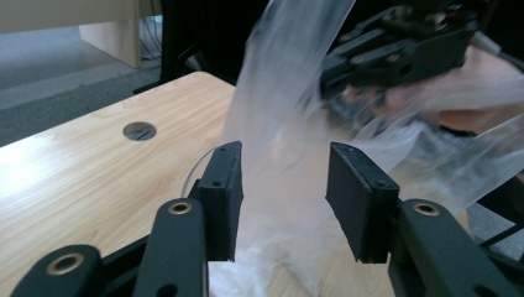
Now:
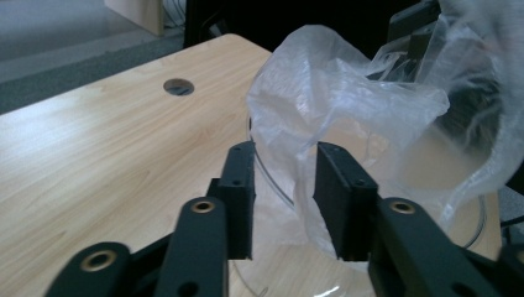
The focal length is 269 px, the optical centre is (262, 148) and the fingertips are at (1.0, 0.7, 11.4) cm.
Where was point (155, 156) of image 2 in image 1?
[106, 212]
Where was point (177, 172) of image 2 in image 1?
[129, 230]
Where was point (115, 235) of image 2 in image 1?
out of view
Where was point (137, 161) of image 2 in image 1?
[85, 219]
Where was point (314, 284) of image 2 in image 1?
out of view
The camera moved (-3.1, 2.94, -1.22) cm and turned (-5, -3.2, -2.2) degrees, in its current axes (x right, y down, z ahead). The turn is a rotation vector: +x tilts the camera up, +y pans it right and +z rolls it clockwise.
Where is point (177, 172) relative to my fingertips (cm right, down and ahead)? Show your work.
Same point in image 1: (129, 230)
Lens distortion: small
With the camera's turn undone = (129, 230) rotated by (5, 3.2, 2.2) degrees = (147, 199)
Parallax in x = 147 - 177 = -30 px
Pixels from centre = 147 - 262 = -115 px
Depth = (focal length * move right - pixels from centre * move ahead) / parallax = (269 * (-3.1) - (-115) * (-1.22)) / (-30) = (-833.9 - 140.3) / (-30) = -974.2 / (-30) = 32.5 cm
Right of the camera = (x - centre x) * depth / focal length = (177 - 262) * 32.5 / 269 = -10.3 cm
Down from the camera = (y - centre y) * depth / focal length = (172 - 148) * 32.5 / 269 = 2.9 cm
From the fingertips = (right, down, depth) - fingertips = (-10.3, 2.9, 32.5) - (1.0, 0.7, 11.4) = (-11.3, 2.2, 21.1) cm
Between the fingers? no
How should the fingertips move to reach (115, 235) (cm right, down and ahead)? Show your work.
Same point in image 1: out of view, so can't triangulate
Estimated depth ≈ 25.7 cm
Right of the camera = (x - centre x) * depth / focal length = (115 - 262) * 25.7 / 269 = -14.0 cm
Down from the camera = (y - centre y) * depth / focal length = (235 - 148) * 25.7 / 269 = 8.3 cm
From the fingertips = (right, down, depth) - fingertips = (-14.0, 8.3, 25.7) - (1.0, 0.7, 11.4) = (-15.0, 7.6, 14.3) cm
Between the fingers? no
